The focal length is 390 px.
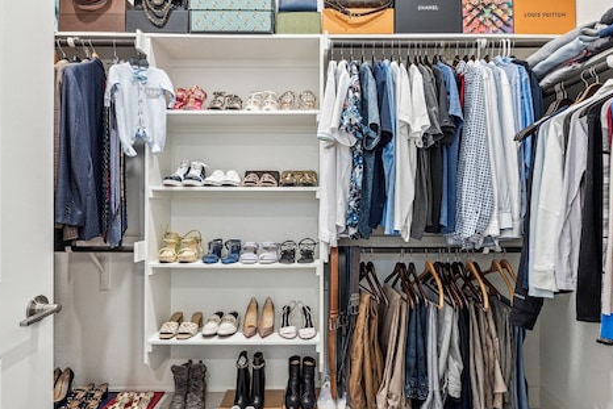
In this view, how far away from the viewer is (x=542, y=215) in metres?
1.30

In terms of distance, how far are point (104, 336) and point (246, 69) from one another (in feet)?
5.66

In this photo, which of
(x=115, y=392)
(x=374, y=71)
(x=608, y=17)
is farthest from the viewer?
(x=115, y=392)

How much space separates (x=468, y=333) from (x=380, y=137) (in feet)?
3.19

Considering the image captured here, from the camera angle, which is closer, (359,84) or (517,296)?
(517,296)

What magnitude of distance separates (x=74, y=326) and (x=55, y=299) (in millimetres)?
190

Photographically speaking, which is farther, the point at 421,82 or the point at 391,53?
the point at 391,53

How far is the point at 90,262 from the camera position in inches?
88.4

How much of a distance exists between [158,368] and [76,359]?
0.47m

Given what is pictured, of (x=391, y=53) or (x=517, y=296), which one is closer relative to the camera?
(x=517, y=296)

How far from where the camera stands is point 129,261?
225 cm

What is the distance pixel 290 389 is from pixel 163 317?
2.56 feet

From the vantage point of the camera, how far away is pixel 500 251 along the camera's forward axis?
1970mm

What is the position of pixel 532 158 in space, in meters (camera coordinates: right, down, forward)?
(0.90, -0.18, 1.53)

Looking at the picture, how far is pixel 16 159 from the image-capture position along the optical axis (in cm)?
82

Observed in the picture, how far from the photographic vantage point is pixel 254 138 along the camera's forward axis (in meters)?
2.24

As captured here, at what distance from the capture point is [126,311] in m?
2.23

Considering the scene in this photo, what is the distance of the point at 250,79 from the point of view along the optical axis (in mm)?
2275

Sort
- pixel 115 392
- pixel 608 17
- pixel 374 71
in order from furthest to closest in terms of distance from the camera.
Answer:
pixel 115 392
pixel 374 71
pixel 608 17

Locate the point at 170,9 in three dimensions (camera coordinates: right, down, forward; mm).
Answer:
(-680, -975, 1975)

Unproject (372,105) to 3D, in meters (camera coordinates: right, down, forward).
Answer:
(0.30, -0.44, 1.71)

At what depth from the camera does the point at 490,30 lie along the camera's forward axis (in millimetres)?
1910

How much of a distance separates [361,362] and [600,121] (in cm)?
133
